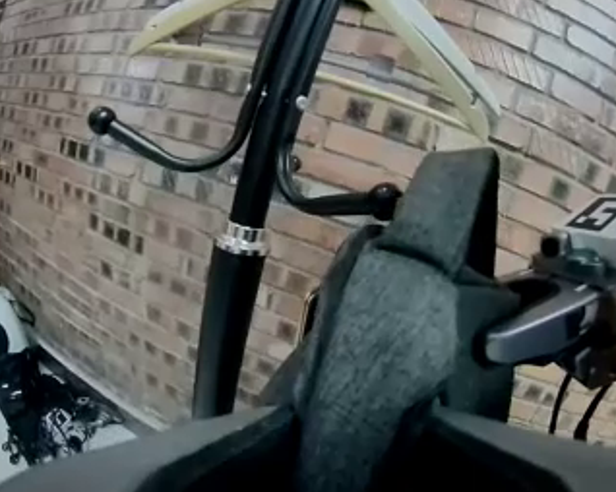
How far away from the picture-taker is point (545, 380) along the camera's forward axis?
1.615ft

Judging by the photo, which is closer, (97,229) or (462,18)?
(462,18)

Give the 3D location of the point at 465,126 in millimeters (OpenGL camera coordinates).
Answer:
(181, 144, -302)

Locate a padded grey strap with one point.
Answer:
(386, 341)

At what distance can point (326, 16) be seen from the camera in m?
0.206

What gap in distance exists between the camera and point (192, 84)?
0.595 m

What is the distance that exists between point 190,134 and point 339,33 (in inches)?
14.51

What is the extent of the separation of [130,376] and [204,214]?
64.3 centimetres

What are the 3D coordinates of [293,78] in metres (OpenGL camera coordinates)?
(-0.014, 0.132, -0.217)

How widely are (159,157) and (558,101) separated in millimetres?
630

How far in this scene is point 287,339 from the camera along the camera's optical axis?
0.647 meters

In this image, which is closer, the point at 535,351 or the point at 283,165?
the point at 535,351

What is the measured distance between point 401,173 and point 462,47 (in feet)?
0.865

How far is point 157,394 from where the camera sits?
0.831 m

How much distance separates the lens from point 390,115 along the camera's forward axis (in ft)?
1.628

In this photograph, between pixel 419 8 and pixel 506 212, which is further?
pixel 506 212

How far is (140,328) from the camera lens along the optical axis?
785mm

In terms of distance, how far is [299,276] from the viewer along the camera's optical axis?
1.991ft
